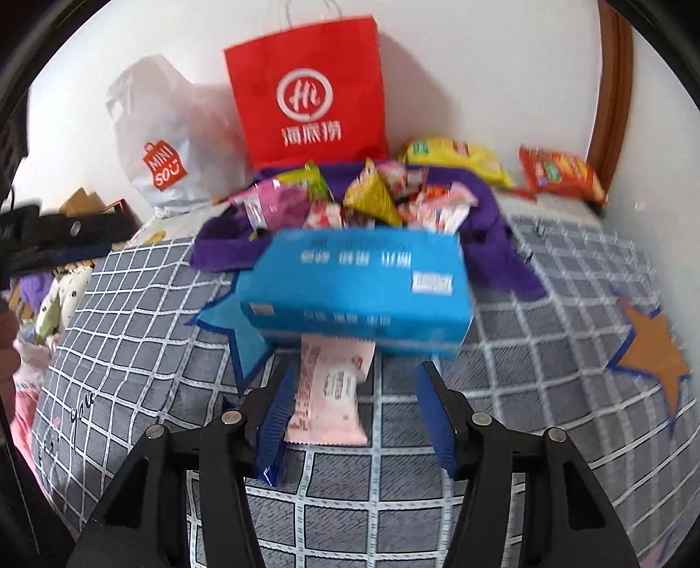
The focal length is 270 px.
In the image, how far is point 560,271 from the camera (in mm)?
234

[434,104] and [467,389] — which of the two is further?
[434,104]

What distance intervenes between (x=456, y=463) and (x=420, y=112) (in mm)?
517

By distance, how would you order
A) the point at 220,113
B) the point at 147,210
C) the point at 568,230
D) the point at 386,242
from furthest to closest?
the point at 147,210, the point at 220,113, the point at 568,230, the point at 386,242

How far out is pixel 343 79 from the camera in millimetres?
285

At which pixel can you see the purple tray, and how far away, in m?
(495, 219), 0.240 m

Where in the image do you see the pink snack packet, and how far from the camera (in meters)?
(330,393), 0.165 meters

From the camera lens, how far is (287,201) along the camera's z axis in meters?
0.25

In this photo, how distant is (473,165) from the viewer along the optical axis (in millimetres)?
363

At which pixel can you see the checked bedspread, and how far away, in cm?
(547,306), 20.6 cm

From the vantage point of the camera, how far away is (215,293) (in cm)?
26.1

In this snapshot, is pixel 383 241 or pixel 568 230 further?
pixel 568 230

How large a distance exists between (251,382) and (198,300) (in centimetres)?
12.6

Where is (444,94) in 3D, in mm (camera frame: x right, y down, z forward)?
(158, -364, 361)

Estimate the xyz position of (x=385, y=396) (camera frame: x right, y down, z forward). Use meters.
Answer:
(0.021, 0.069, 0.178)

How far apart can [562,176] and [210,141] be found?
616 mm

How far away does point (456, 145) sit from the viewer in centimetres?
39.1

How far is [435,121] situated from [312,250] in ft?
1.31

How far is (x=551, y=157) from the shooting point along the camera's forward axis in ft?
1.19

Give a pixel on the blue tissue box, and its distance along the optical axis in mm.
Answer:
(363, 289), 170 mm

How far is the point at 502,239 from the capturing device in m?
0.22
